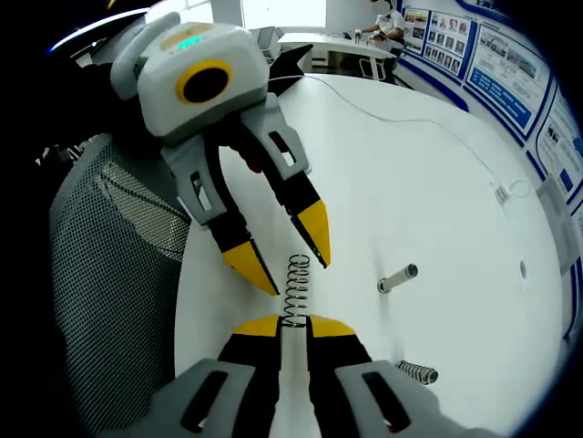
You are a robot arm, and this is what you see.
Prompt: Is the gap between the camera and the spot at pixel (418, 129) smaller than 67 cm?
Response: yes

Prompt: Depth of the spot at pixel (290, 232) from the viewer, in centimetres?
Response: 21 cm

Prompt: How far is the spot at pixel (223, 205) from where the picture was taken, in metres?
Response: 0.11 m

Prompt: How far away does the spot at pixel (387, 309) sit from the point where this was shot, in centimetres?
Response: 17 cm

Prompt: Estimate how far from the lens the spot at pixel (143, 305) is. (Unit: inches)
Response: 6 in

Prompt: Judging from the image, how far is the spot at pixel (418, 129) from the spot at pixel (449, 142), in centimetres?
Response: 9 cm

